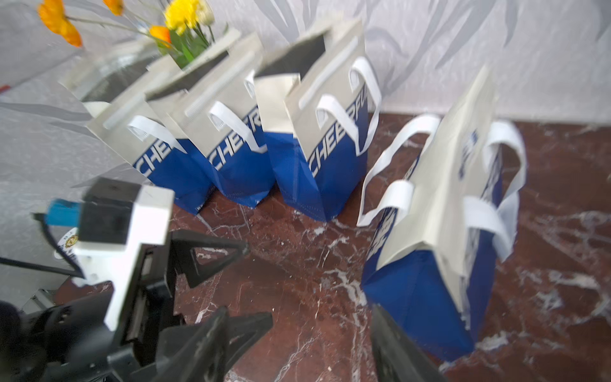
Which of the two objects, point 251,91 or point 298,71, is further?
point 251,91

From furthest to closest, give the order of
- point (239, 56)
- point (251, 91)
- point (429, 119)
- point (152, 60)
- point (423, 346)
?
point (152, 60) → point (251, 91) → point (239, 56) → point (423, 346) → point (429, 119)

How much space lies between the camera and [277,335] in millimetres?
350

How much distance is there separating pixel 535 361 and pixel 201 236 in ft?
1.423

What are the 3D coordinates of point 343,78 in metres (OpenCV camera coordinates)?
(0.064, -0.152, 0.307)

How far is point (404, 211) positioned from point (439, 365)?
9.80 inches

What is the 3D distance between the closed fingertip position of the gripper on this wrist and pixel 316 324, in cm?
29.3

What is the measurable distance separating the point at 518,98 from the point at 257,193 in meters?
0.623

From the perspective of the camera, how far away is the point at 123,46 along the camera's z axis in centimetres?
42.0

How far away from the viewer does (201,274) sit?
24.7 centimetres

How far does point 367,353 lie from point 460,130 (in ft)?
0.988

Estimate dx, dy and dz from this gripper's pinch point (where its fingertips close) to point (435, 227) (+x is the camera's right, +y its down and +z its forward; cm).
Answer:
(7.9, -3.2, 3.0)

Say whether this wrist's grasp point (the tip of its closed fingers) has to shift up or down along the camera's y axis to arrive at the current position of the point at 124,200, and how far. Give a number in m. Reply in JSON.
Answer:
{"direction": "up", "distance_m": 0.046}

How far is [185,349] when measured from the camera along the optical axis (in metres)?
0.070

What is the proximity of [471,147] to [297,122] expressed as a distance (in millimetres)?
173

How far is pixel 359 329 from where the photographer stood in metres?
0.330

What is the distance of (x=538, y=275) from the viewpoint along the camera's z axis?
31.7cm

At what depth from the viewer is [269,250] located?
43.9cm

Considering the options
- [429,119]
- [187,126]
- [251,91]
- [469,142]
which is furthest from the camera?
[251,91]

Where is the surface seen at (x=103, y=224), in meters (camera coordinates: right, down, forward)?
(-0.118, 0.018, 0.130)

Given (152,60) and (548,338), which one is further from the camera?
(152,60)

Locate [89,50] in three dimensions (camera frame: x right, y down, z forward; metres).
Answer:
(-0.508, -0.322, 0.521)

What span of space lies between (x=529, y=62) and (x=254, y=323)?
66.6 centimetres

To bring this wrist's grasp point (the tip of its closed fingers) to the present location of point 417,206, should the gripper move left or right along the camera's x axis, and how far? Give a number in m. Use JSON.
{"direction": "right", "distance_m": 0.089}

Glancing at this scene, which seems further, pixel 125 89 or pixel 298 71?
pixel 125 89

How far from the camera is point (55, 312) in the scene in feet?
0.526

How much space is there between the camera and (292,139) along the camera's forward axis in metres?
0.332
